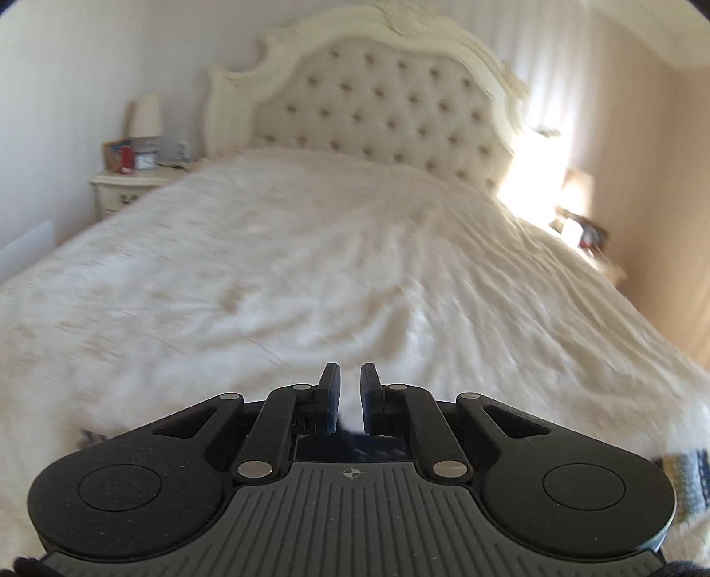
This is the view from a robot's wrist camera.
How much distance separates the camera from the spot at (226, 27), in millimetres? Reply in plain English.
The spot at (226, 27) appears at a camera distance of 1150 mm.
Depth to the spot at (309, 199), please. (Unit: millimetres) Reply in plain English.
The spot at (309, 199) has a depth from the camera of 1024 mm.
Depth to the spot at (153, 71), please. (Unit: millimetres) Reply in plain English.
From the lens, the spot at (153, 71) is about 1239 mm away.
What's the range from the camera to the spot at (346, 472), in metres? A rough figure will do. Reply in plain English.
Looking through the camera, the spot at (346, 472) is about 0.06 m away.
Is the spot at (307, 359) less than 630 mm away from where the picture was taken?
yes
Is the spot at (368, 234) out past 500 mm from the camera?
yes
